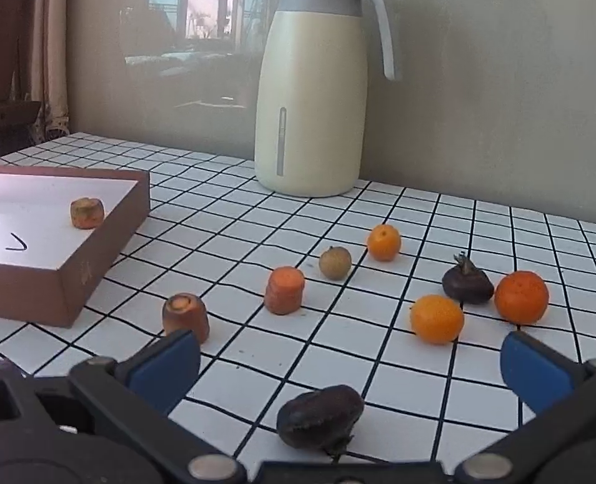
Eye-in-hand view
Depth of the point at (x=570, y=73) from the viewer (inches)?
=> 19.5in
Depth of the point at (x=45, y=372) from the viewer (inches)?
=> 10.2in
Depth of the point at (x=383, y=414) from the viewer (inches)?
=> 9.8in
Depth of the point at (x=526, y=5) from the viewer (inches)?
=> 19.1in
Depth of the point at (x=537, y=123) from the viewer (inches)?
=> 21.1in
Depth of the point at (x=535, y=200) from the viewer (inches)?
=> 22.6in
